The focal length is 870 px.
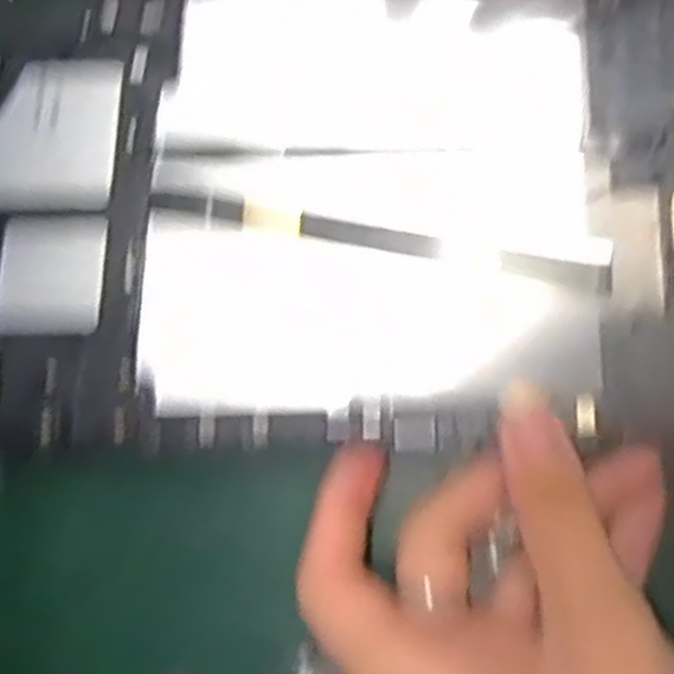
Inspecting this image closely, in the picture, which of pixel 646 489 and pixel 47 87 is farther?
pixel 47 87

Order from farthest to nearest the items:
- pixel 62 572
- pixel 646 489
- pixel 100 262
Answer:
pixel 62 572, pixel 100 262, pixel 646 489

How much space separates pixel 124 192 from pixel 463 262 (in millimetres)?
109

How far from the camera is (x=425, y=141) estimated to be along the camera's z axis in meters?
0.267

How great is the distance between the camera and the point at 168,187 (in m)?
0.280

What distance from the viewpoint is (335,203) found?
0.272 metres

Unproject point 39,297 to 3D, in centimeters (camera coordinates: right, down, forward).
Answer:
(-8.8, -1.4, 28.3)

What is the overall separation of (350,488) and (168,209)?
0.102 m

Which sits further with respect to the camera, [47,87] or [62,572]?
[62,572]

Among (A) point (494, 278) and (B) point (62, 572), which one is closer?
(A) point (494, 278)

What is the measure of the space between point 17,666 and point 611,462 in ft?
1.147

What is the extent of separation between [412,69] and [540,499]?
0.453 feet

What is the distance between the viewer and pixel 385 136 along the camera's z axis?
27.0cm

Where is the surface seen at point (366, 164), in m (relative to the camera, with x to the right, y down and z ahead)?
(0.009, -0.055, 0.271)

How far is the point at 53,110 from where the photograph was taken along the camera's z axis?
11.47 inches

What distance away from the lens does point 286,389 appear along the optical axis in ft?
0.869

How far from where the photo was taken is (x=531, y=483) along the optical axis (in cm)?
22.9

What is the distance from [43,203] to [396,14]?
127mm

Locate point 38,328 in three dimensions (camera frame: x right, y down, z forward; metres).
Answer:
(-0.088, -0.005, 0.283)

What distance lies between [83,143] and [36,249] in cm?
3.6

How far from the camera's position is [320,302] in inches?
10.37

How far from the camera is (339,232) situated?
270 millimetres

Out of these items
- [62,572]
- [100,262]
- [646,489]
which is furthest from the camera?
[62,572]
